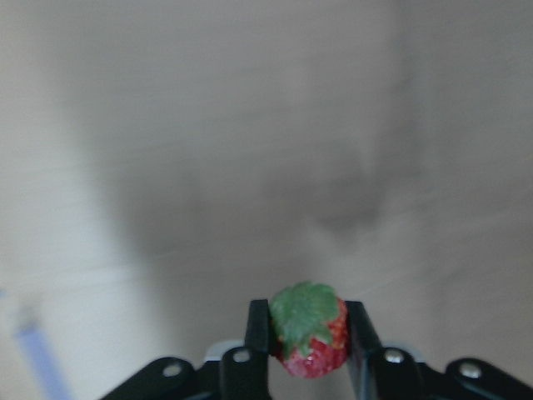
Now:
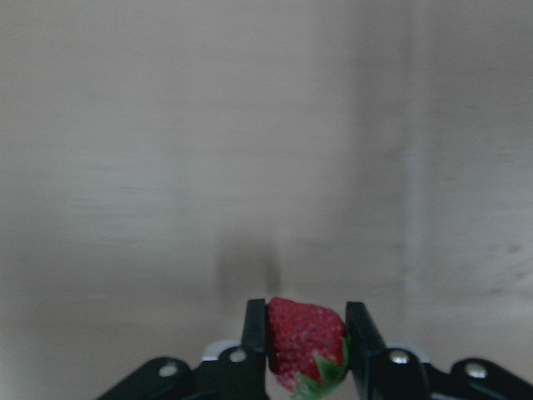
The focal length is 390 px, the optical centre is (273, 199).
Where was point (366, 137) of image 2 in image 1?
[421, 78]
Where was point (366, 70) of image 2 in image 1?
[411, 18]
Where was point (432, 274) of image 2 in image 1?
[499, 187]
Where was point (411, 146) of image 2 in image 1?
[464, 77]
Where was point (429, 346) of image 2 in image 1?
[504, 249]
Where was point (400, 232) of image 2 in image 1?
[463, 155]
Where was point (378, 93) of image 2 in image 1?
[426, 37]
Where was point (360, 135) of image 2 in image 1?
[414, 78]
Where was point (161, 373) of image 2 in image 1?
on the gripper
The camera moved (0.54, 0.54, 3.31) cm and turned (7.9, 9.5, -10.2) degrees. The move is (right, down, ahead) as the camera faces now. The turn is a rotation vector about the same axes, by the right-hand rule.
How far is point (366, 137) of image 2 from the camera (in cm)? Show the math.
Match in image 1: (421, 78)
Lens distortion: small
Without the rotation = (421, 78) rotated by (-7.9, -9.5, 10.2) degrees = (361, 159)
Disparity in y = 159 - 137 = 22 px
Pixels from centre = 159 - 199 = -40 px
Depth = (focal length * move down - pixels from centre * move ahead) / disparity = (390 * 0.54 - (-40) * 3.31) / 22 = (210.6 - (-132.4)) / 22 = 343 / 22 = 15.6 cm
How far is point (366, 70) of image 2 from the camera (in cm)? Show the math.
Match in image 1: (411, 18)
Lens distortion: small
Without the rotation = (411, 18) rotated by (-7.9, -9.5, 10.2) degrees = (359, 105)
Disparity in y = 105 - 70 = 35 px
Pixels from centre = 105 - 199 = -94 px
Depth = (focal length * move down - pixels from centre * move ahead) / disparity = (390 * 0.54 - (-94) * 3.31) / 35 = (210.6 - (-311.14)) / 35 = 521.74 / 35 = 14.9 cm
